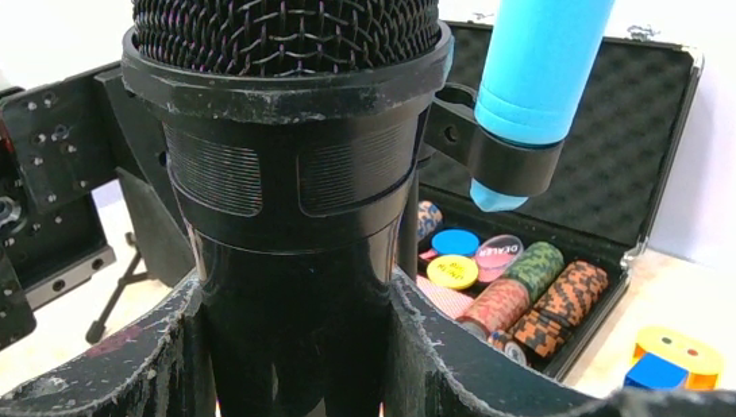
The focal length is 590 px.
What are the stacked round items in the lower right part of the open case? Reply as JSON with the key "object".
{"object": "poker chips"}
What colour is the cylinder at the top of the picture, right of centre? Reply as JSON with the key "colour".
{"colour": "light blue"}
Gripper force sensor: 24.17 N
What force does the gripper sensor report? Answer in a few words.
24.17 N
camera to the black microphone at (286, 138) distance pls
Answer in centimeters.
approximately 8.4 cm
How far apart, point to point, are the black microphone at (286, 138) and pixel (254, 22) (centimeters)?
approximately 1.7 cm
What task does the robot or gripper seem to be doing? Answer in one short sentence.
It seems to be gripping and moving a black microphone-like object with a mesh top.
